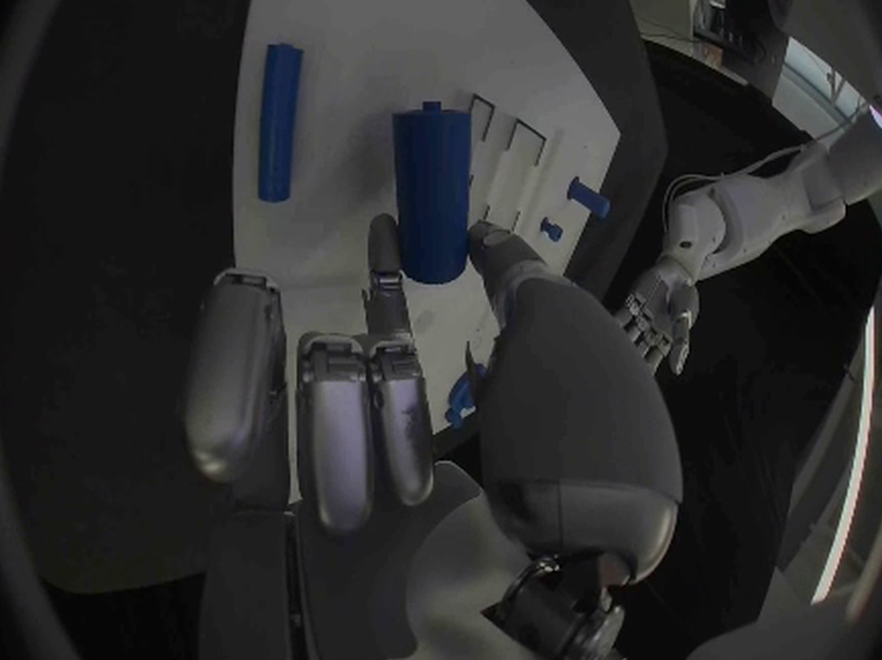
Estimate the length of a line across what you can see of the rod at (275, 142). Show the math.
Real size ≈ 5.0 cm
Edge pixels: (270, 202), (284, 46)
Apparent size = √((284 - 270)² + (202 - 46)²) = 157 px
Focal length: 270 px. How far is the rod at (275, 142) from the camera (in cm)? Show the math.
Depth = focal length × real size / apparent size = 270 × 5.0 / 157 = 8.6 cm
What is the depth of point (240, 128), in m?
0.087
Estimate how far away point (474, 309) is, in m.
0.256
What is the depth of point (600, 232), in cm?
39.1
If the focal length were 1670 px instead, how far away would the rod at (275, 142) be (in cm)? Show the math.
Depth = focal length × real size / apparent size = 1670 × 5.0 / 157 = 53.2 cm
